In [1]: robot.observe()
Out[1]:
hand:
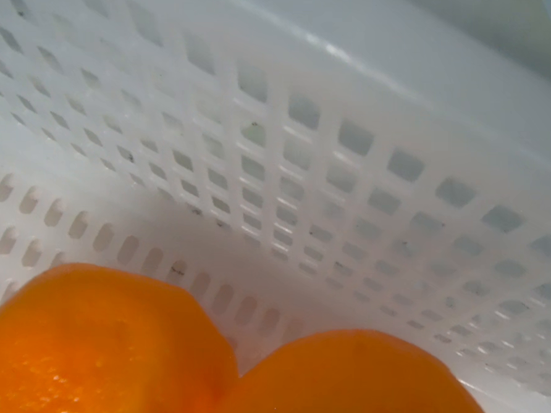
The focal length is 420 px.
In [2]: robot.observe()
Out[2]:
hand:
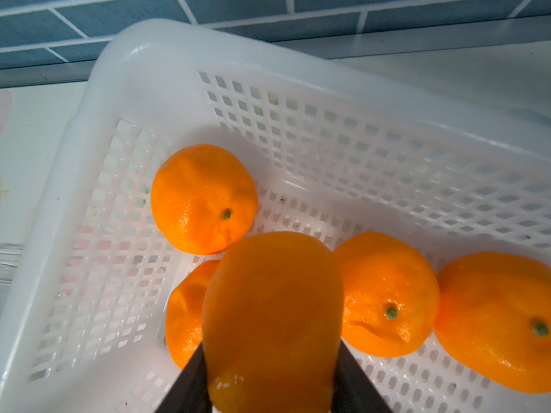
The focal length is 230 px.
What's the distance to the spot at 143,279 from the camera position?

19.5 cm

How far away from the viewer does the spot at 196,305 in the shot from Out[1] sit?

12.7 cm

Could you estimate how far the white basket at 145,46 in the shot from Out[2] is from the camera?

12.4 cm

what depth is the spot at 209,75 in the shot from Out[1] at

8.8 cm

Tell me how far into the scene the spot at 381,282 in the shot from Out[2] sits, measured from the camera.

14.3 cm

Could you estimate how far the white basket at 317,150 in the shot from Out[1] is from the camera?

8.8 cm

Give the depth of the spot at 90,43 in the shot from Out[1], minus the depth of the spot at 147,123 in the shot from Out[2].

-5.0 cm

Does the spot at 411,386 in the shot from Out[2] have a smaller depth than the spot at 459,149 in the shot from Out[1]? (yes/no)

no

